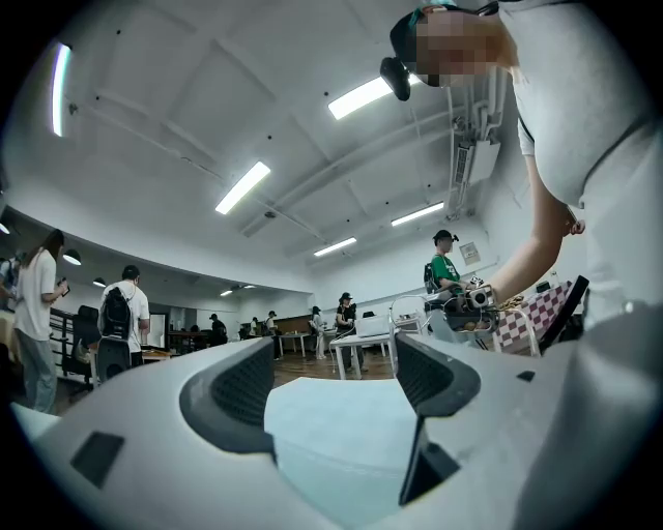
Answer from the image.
- Can you tell if the spot at pixel (426, 135) is closer to the camera than the spot at pixel (250, 218)?
A: No
B: Yes
- B
- Which is nearer to us in this shot, the spot at pixel (234, 203) or the spot at pixel (468, 181)?
A: the spot at pixel (468, 181)
B: the spot at pixel (234, 203)
- B
- Identify whichever of the spot at pixel (285, 320) and the spot at pixel (373, 184) lies farther from the camera.
A: the spot at pixel (373, 184)
B: the spot at pixel (285, 320)
- B
- How far does the camera sit from the spot at pixel (201, 297)?
A: 8.21 meters
B: 4.47 meters
C: 15.06 meters
D: 2.44 meters
- B
- For the log: distance between the spot at pixel (201, 297) and the spot at pixel (468, 181)?
A: 33.47 meters
B: 16.56 meters
C: 8.20 meters
- C
